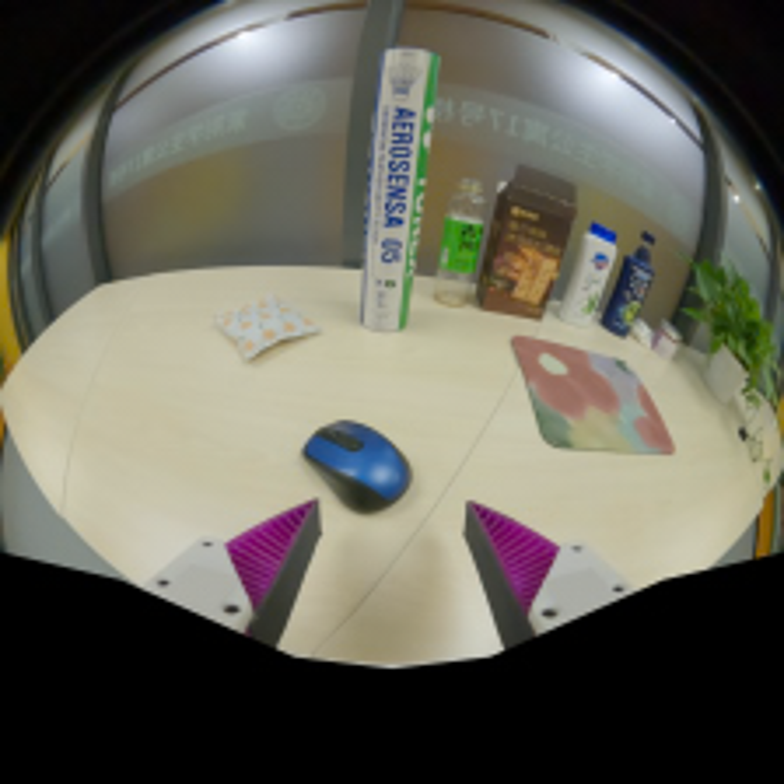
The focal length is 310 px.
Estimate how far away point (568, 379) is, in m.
0.37
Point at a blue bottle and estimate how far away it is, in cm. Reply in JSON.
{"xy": [635, 278], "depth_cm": 41.3}
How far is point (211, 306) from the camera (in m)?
0.44
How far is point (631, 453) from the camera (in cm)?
28.0
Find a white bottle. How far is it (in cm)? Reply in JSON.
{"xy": [593, 260], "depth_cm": 40.6}
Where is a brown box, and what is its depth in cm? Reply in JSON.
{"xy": [533, 215], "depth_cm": 36.2}
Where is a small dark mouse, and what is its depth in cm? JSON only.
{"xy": [362, 463], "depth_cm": 21.7}
